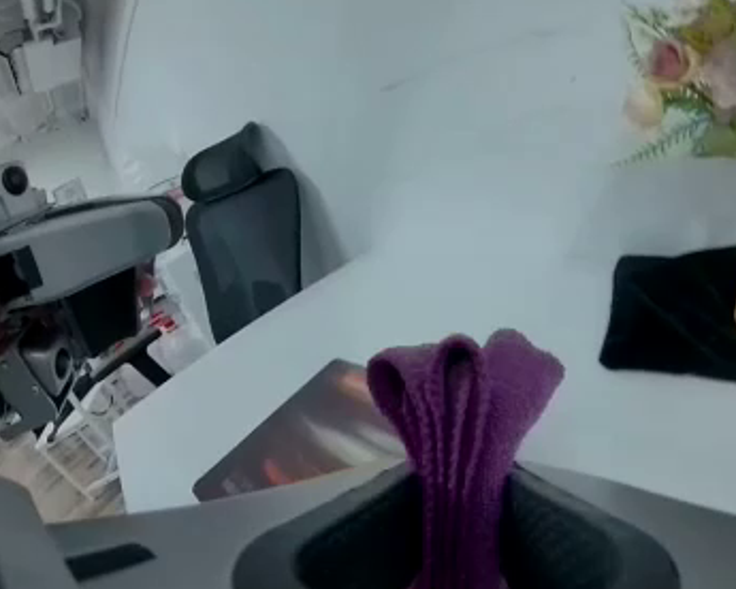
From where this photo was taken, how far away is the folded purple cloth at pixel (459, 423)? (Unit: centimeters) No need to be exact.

~8 cm

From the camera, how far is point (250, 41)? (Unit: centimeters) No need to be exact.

~74 cm

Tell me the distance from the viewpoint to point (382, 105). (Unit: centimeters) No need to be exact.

~55 cm

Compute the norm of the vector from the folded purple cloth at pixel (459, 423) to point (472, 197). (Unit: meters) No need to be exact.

~0.49 m

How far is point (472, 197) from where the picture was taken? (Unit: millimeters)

~504 mm

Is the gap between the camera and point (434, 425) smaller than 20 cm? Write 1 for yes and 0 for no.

1

